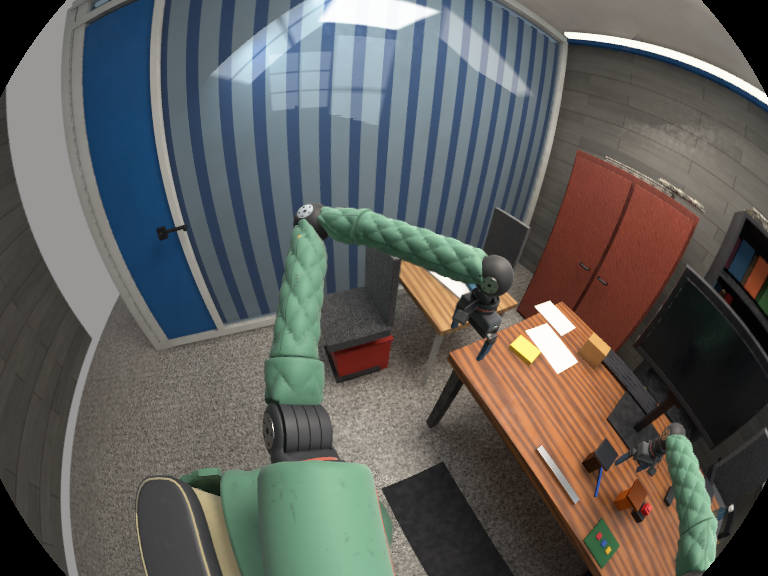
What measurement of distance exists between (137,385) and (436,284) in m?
2.49

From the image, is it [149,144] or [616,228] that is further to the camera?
[616,228]

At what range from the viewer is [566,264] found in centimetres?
169.2

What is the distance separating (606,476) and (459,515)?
828 millimetres

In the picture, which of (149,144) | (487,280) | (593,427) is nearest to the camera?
(487,280)

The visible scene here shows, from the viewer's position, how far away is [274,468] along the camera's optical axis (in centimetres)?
16.7

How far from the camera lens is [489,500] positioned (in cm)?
105.3

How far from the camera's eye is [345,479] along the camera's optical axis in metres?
0.17

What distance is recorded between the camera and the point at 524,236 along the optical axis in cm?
165.5

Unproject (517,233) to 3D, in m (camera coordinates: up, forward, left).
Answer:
(0.404, 1.710, -0.989)

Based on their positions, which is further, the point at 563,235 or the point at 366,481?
the point at 563,235

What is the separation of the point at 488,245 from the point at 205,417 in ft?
8.31

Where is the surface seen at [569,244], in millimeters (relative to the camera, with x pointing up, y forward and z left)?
(337, 1627, -1439)

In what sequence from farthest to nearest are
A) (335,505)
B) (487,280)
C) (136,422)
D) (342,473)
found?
(136,422) → (487,280) → (342,473) → (335,505)

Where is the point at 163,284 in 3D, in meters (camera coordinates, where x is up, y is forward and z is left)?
(0.025, 1.378, 1.579)

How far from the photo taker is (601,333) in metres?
1.46

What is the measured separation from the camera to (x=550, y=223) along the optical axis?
98.31 inches

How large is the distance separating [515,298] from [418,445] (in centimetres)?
186.0

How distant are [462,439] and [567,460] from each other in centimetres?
84.4

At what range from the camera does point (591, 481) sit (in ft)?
1.75

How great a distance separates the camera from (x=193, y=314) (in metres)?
1.63

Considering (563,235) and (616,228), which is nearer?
(616,228)

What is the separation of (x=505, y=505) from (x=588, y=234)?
1.89 meters
